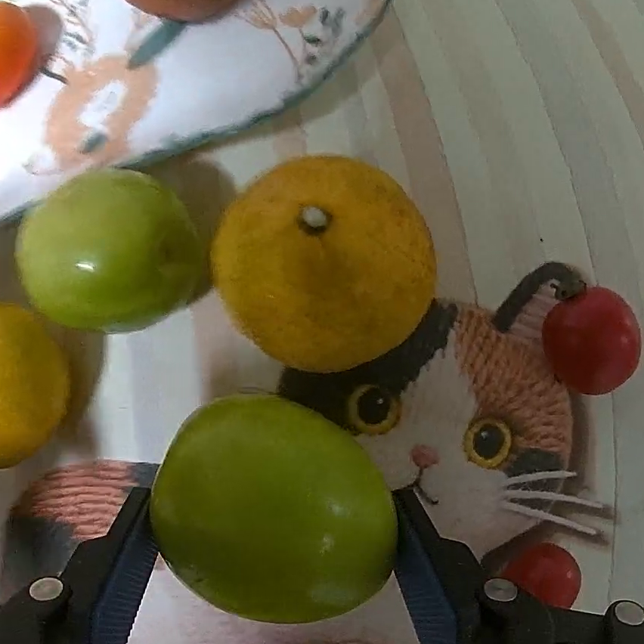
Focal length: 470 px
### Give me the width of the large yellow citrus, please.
Around 0.055 meters, I'd say.

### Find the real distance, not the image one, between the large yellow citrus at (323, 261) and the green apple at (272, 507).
Somewhere around 0.051 meters.

